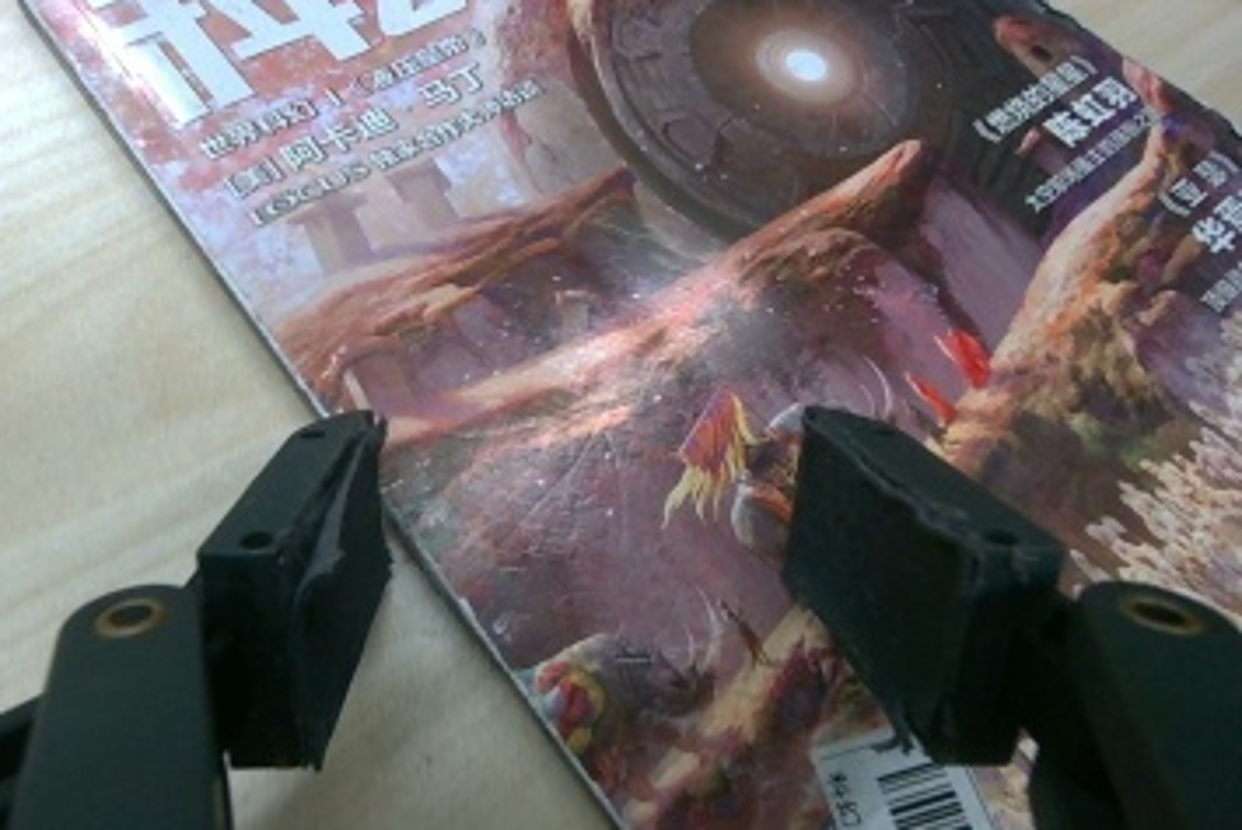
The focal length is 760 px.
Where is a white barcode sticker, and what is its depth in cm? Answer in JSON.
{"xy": [890, 793], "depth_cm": 9.9}
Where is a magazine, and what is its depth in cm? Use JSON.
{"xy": [596, 225], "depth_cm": 13.7}
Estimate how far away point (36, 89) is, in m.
0.144
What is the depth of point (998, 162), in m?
0.155
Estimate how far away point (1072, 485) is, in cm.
10.8
